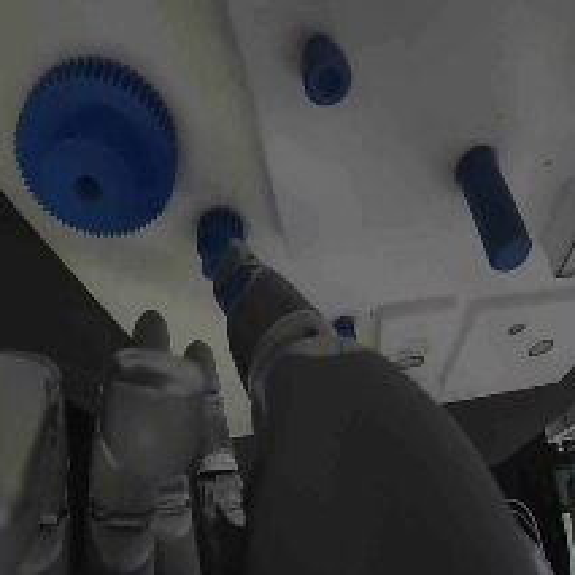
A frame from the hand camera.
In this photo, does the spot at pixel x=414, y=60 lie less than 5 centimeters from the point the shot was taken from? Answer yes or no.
no
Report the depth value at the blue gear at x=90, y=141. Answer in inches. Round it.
4
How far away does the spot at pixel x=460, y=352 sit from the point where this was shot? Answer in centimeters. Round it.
26
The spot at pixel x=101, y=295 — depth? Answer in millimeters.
193
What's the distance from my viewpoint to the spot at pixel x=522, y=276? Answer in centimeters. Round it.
21
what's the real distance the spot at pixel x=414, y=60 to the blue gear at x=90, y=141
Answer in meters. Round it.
0.10
